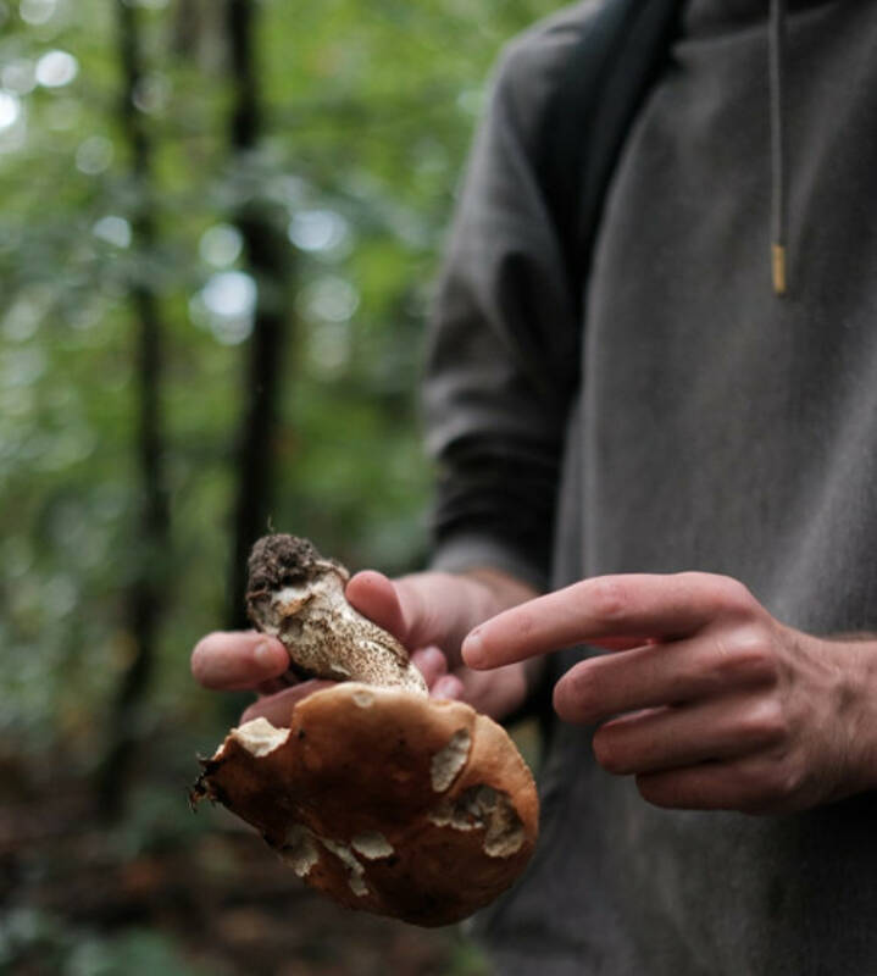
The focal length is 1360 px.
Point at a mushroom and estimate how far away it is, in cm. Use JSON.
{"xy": [372, 763], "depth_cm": 42.1}
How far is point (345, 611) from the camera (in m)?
0.52
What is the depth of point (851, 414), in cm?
53.3
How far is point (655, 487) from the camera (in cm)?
62.7
